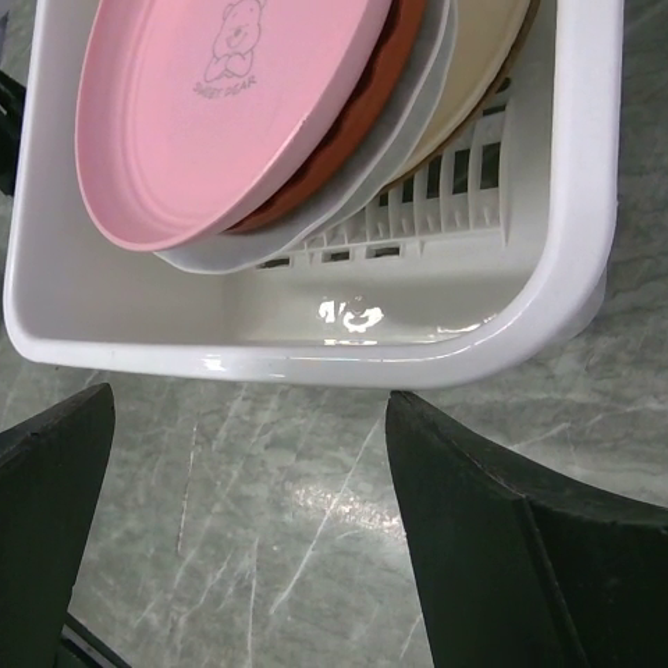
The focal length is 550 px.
Turn this picture through a half turn: is the white plate near (224,253) then on the right or left of it?
right

Would turning the camera left swing it away from or toward the pink plate near (209,98)?
toward

Swinging the camera right or left would put the white plate near (224,253) closer to the centre of view. Which is it?
left

